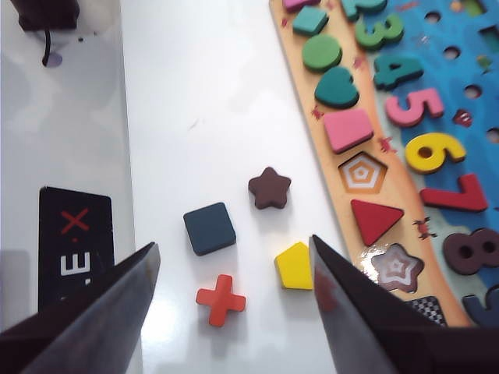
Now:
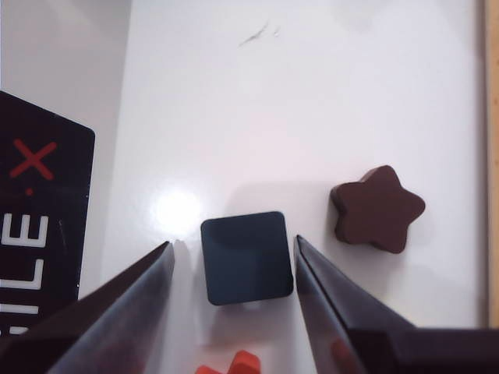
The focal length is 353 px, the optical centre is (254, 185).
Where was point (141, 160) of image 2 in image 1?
[146, 192]
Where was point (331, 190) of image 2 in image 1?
[247, 184]
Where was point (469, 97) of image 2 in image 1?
[301, 131]
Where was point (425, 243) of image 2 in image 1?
[298, 200]
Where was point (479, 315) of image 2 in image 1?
[333, 228]
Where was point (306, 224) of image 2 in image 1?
[238, 205]
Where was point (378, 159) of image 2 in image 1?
[266, 166]
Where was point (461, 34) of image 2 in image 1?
[290, 105]
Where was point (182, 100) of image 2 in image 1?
[163, 159]
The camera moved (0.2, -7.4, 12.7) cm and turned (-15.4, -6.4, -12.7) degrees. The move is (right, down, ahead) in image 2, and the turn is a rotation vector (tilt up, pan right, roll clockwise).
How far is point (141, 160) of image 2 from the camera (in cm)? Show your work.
In image 1: (146, 192)
Lens distortion: small
With the camera's turn undone = (146, 192) rotated by (15.4, 6.4, 12.7) degrees = (196, 77)
Shift in y = 77 − 160 = -83 px
Pixels from centre = 77 − 185 = -108 px
Depth = (focal length × move down − pixels from centre × move ahead) / shift = (353 × (-7.4) − (-108) × 12.7) / (-83) = (-2612.2 − (-1371.6)) / (-83) = -1240.6 / (-83) = 14.9 cm
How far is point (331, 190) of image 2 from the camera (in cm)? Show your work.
In image 1: (247, 184)
Lens distortion: small
With the camera's turn undone = (247, 184) rotated by (15.4, 6.4, 12.7) degrees = (298, 90)
Shift in y = 90 − 190 = -100 px
Pixels from centre = 90 − 185 = -95 px
Depth = (focal length × move down − pixels from centre × move ahead) / shift = (353 × (-7.4) − (-95) × 12.7) / (-100) = (-2612.2 − (-1206.5)) / (-100) = -1405.7 / (-100) = 14.1 cm
